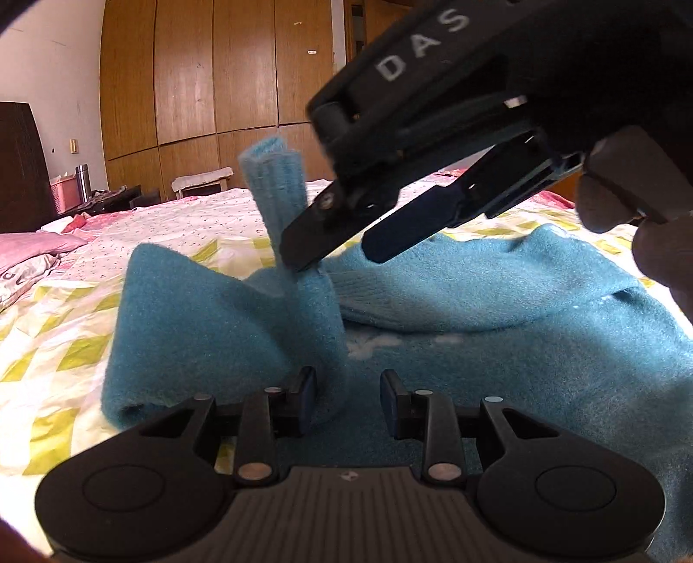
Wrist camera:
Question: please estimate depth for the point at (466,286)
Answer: It's roughly 11.5 inches from the lens.

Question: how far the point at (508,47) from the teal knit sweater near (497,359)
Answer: It's about 7.7 inches.

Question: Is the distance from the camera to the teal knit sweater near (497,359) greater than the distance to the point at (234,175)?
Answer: No

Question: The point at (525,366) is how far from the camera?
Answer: 7.6 inches.

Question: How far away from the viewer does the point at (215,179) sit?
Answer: The camera is 66.5 inches from the point at (215,179).

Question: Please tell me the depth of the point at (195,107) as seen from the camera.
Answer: 65.8 inches, roughly.

